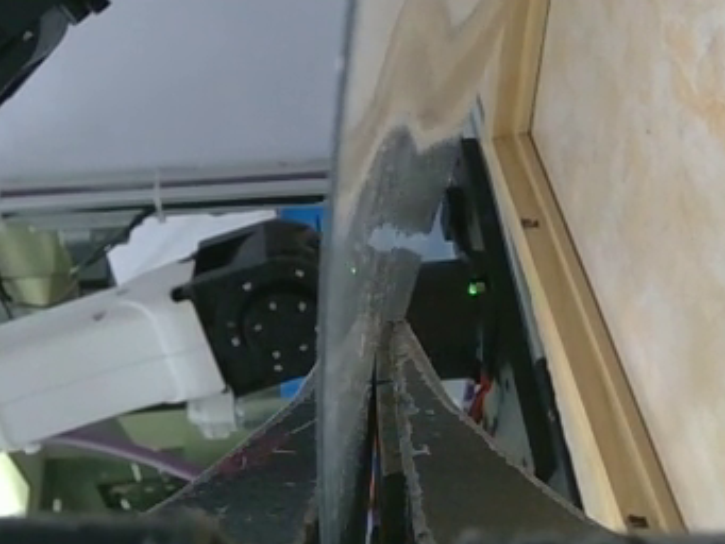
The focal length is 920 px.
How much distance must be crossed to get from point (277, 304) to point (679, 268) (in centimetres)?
21.7

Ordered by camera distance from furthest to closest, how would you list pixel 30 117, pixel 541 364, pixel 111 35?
1. pixel 30 117
2. pixel 111 35
3. pixel 541 364

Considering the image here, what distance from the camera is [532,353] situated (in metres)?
0.416

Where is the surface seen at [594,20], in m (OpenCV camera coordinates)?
(0.080, -0.086, 0.306)

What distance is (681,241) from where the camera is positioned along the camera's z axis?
0.253m

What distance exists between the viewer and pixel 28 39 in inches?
15.16

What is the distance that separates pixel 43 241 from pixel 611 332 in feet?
2.165

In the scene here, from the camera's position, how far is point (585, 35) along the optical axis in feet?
1.042

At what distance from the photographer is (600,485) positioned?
30.5 cm

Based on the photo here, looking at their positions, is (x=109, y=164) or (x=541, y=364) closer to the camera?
(x=541, y=364)

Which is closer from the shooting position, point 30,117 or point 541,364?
point 541,364

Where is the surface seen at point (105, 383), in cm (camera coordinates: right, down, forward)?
(-12.3, 5.3, 45.0)

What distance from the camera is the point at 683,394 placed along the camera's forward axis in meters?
0.262

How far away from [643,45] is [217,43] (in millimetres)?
496

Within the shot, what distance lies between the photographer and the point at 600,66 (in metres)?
0.305

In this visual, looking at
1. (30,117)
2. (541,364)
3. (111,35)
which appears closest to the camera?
(541,364)

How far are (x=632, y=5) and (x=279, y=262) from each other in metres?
0.214

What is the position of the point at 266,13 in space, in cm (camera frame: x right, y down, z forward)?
(-7.2, -19.7, 69.0)

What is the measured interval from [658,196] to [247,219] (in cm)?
61.6

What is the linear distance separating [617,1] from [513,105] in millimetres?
116

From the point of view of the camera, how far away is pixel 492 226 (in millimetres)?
464

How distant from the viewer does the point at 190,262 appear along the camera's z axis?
1.529 ft
